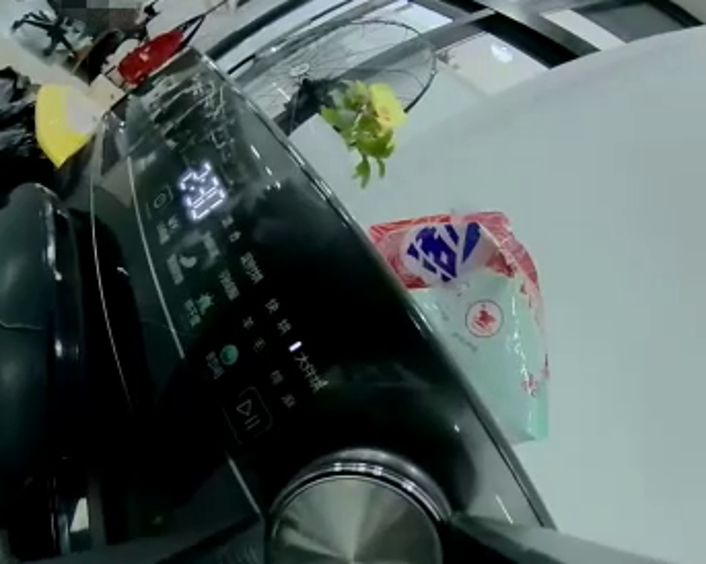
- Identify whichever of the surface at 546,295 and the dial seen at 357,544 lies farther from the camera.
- The surface at 546,295
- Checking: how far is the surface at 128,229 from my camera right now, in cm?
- About 16.9 cm
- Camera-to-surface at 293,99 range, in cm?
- About 95.3 cm
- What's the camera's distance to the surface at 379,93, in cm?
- About 36.2 cm
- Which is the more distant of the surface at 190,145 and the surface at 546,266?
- The surface at 546,266
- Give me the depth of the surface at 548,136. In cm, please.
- About 102.1 cm
